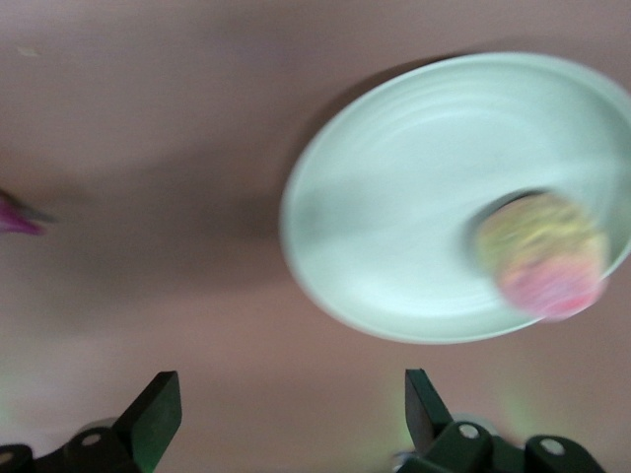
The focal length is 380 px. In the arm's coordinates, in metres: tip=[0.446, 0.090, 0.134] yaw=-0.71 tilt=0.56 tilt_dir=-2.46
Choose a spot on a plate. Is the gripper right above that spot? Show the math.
Plate: pixel (394, 196)
Spot straight below the gripper: (319, 214)
Gap right in the picture ≈ 0.050 m
Gap up in the picture ≈ 0.013 m
Picture right, in the arm's axes = (cos(yaw), sin(yaw)) = (cos(-0.71), sin(-0.71)) = (0.758, -0.652)
Picture up, in the arm's axes = (-sin(yaw), cos(yaw)) = (0.652, 0.758)
Move = gap right · picture right + gap up · picture up = 0.050 · (0.758, -0.652) + 0.013 · (0.652, 0.758) = (0.046, -0.023) m
New position = tip + move = (0.446, 0.090) + (0.046, -0.023) = (0.492, 0.067) m
Distance to move = √(0.046² + (-0.023)²) = 0.051 m
Lined up (within 0.02 m)? 0.051 ≥ 0.02, so no
